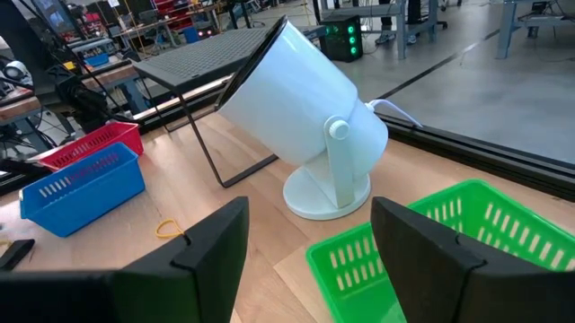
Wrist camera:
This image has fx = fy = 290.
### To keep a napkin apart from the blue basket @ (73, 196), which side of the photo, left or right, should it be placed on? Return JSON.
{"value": "right"}

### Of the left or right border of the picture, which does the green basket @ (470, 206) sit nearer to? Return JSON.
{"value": "right"}

